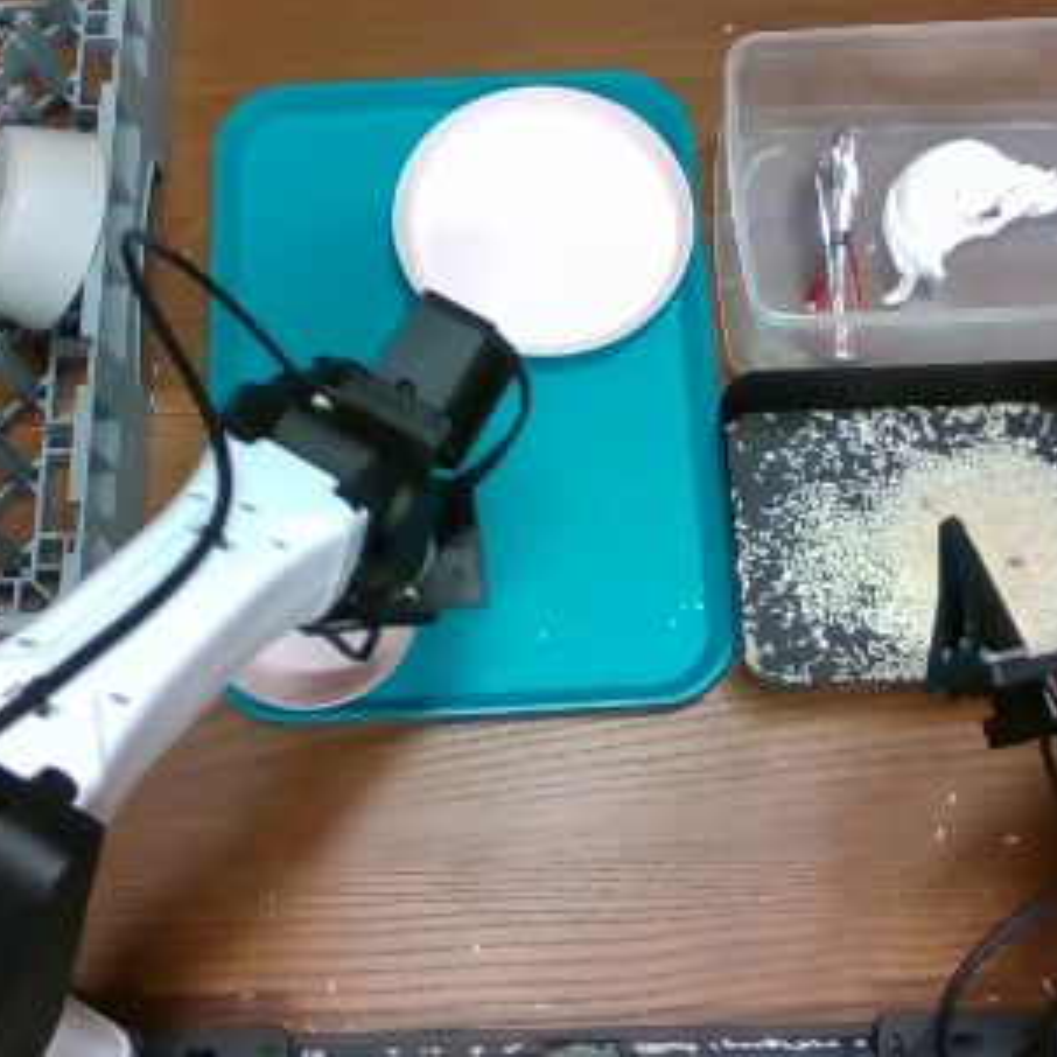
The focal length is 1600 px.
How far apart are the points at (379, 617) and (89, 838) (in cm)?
34.4
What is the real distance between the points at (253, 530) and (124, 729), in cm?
9.9
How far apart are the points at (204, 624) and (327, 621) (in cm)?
26.2
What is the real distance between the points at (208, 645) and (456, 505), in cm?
28.6
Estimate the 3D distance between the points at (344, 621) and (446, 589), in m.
0.051
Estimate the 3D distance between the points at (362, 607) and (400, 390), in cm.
14.2
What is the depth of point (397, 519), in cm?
60.5
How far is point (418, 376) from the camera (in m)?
0.671
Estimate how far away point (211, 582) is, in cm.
52.2
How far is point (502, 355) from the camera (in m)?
0.698
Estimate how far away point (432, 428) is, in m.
0.664
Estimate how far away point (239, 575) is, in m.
0.530
